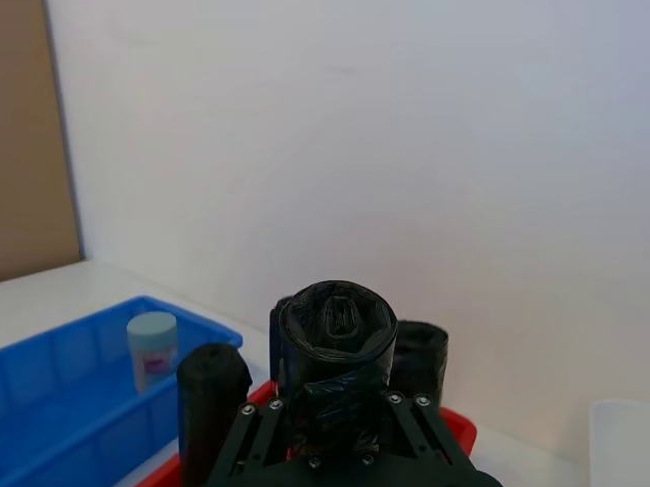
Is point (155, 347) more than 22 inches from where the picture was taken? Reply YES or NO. NO
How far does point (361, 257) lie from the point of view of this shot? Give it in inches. 18.2
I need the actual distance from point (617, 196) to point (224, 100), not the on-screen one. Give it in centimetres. 43.9
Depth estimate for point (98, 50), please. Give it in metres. 0.627
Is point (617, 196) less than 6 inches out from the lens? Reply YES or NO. NO
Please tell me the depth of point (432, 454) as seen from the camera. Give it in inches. 4.8
